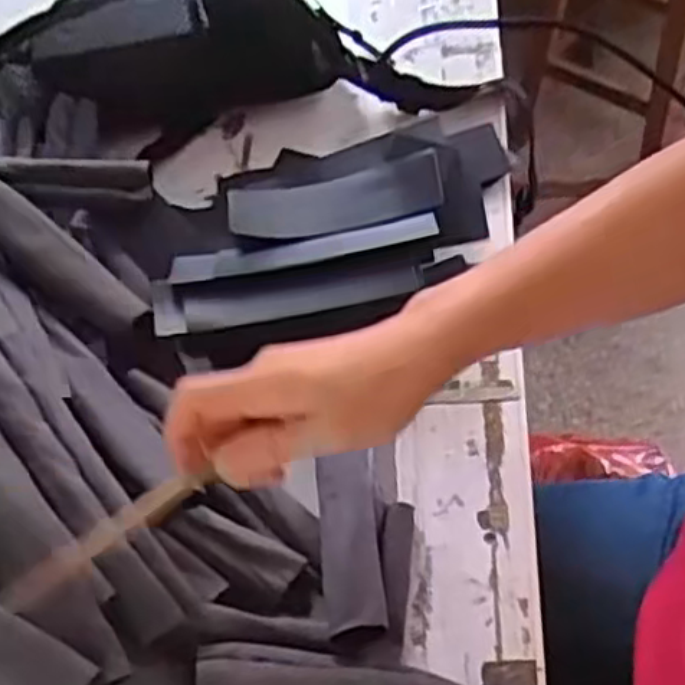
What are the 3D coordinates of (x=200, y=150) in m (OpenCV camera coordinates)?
(-0.109, -0.147, 0.744)

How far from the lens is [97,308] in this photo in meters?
0.589

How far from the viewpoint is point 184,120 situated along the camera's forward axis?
758mm

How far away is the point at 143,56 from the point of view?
742mm

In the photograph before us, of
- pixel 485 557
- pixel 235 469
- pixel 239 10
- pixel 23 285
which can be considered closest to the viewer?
pixel 235 469

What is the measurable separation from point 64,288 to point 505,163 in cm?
33.5

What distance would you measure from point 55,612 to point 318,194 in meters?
0.356

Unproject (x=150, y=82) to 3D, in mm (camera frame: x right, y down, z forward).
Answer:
(-146, -197, 745)

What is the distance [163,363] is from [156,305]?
37 millimetres

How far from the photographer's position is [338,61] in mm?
736

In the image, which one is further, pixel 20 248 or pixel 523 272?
pixel 20 248

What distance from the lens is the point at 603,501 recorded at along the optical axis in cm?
61.2

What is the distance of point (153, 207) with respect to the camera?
25.22 inches

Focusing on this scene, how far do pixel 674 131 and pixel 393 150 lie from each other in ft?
3.343

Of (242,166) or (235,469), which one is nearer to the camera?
(235,469)

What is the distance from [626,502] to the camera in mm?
603

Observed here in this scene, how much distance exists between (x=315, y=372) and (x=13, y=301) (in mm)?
236

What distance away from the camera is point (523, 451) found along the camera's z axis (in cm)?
56.5

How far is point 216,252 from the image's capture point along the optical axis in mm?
636

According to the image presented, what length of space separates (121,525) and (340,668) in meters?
0.144

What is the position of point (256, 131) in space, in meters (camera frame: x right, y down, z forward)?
(-0.065, -0.163, 0.746)

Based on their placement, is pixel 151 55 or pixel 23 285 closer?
pixel 23 285

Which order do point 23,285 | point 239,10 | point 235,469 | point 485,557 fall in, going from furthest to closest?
point 239,10 → point 23,285 → point 485,557 → point 235,469
